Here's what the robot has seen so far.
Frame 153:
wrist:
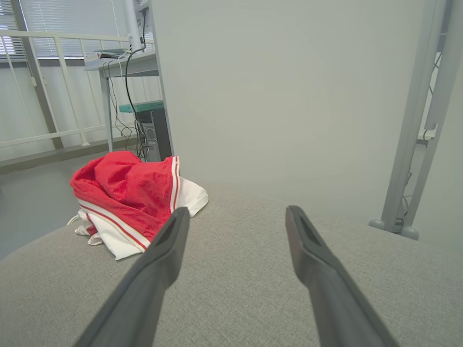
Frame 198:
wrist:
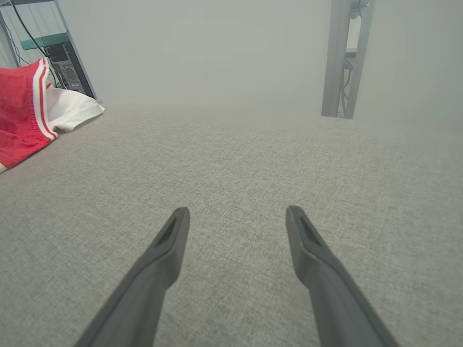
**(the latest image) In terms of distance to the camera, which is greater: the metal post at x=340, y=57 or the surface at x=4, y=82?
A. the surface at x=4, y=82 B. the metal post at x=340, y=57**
B

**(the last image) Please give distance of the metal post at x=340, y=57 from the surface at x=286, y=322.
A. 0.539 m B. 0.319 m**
A

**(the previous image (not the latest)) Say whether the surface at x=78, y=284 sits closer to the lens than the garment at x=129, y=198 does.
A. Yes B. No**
A

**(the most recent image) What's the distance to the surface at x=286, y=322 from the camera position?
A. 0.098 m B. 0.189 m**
A

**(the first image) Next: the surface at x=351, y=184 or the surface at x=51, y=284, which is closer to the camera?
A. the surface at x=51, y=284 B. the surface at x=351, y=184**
A

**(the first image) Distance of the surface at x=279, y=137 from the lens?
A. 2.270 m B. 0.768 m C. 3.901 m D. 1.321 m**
B

